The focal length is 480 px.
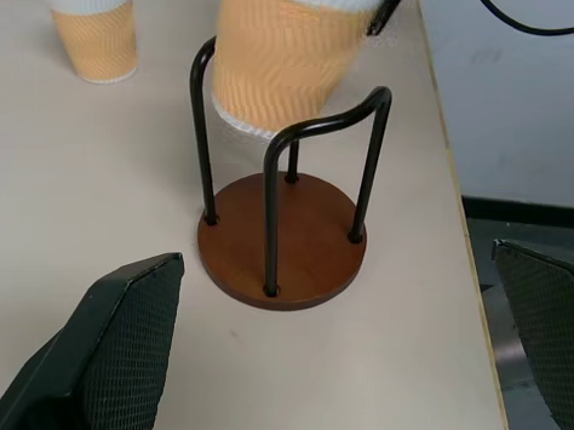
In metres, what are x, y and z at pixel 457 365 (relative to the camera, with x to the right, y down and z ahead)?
(0.090, 0.079, 0.253)

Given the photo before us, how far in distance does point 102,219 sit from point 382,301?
176 mm

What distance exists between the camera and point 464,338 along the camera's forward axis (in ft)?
0.861

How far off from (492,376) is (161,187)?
0.739 ft

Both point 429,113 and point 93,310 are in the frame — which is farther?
point 429,113

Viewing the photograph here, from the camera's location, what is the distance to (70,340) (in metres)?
0.066

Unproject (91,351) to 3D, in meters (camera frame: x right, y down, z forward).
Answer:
(-0.026, 0.018, 0.064)

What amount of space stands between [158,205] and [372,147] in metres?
0.146

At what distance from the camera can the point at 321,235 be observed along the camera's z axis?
290 mm

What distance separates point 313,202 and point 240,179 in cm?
5.0

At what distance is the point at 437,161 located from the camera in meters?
0.350

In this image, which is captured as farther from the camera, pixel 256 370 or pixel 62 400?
pixel 256 370

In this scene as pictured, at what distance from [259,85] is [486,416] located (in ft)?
0.636

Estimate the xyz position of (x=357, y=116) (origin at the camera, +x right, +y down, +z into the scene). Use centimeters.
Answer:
(2.9, -4.0, 19.3)

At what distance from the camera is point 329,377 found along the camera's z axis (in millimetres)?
242

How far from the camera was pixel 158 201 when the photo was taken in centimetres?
30.5

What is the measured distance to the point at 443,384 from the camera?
0.807 feet

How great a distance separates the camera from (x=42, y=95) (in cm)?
37.2

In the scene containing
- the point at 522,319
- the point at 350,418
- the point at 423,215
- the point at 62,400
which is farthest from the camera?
the point at 423,215

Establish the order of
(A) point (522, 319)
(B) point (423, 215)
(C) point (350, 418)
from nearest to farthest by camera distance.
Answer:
(A) point (522, 319) < (C) point (350, 418) < (B) point (423, 215)

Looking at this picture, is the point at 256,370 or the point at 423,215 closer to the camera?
the point at 256,370

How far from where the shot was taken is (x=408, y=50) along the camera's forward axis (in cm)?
44.6

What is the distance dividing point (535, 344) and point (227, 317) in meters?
0.188
